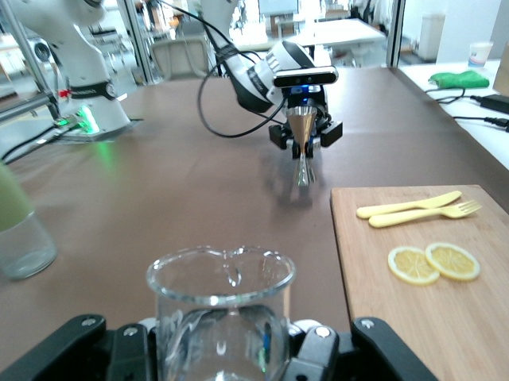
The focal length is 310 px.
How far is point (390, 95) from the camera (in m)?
1.002
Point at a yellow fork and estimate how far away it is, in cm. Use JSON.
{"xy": [425, 215], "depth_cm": 43.4}
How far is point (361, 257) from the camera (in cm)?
38.9
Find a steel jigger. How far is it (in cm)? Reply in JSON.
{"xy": [302, 147], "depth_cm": 50.4}
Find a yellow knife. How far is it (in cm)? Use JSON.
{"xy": [407, 205], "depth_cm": 46.0}
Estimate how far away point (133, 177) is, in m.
0.681
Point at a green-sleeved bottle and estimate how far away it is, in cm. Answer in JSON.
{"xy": [20, 229], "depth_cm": 41.9}
